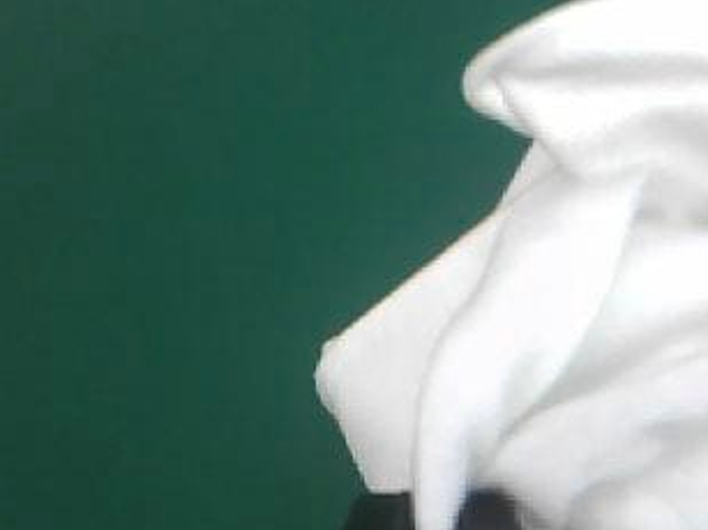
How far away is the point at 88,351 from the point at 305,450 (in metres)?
0.10

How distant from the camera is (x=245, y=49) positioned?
1.209ft

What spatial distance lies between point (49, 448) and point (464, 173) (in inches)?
6.56

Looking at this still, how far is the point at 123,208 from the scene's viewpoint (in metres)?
0.38

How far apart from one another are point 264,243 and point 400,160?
51mm

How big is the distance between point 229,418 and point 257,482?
0.075 feet

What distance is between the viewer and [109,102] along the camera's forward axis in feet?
1.34

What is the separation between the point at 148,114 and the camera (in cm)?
39.1

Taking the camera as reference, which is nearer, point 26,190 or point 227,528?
point 227,528

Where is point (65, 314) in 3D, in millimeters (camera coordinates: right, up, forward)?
(-95, -17, 385)

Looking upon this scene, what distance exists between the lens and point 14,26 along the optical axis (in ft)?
1.54

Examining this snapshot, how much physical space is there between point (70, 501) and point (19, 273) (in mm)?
96

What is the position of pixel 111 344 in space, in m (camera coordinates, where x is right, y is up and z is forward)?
(-0.076, -0.025, 0.364)

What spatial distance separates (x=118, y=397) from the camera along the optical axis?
1.157ft

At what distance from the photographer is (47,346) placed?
0.39m

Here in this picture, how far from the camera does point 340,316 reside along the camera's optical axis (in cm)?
30.4

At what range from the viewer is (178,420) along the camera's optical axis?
1.091ft

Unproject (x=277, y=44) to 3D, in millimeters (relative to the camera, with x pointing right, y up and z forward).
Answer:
(-24, 69, 359)

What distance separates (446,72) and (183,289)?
106mm
